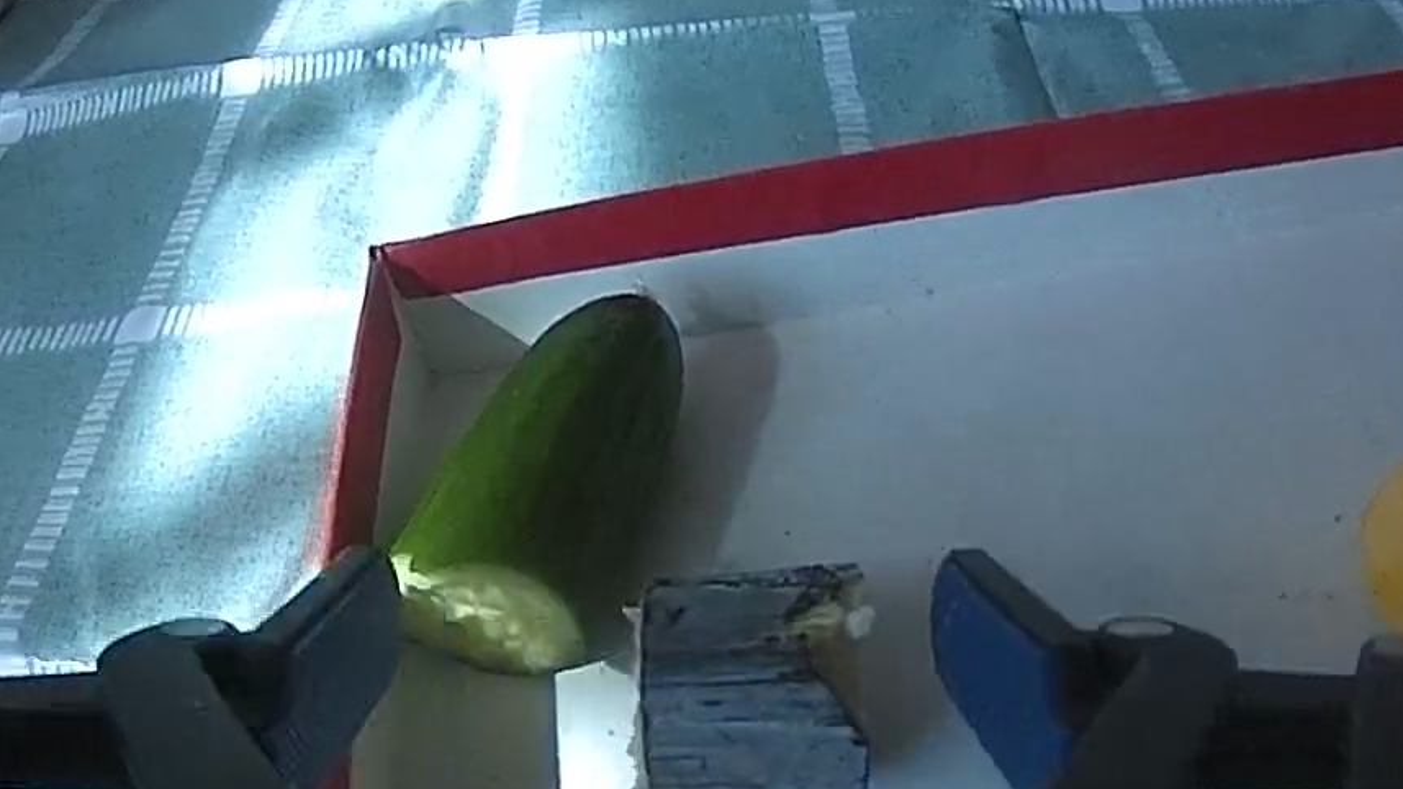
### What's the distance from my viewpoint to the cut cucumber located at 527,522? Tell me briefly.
Estimated at 18.3 cm.

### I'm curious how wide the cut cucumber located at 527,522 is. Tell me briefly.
It measures about 3.3 cm.

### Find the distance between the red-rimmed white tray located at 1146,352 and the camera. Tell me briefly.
Around 22.9 cm.

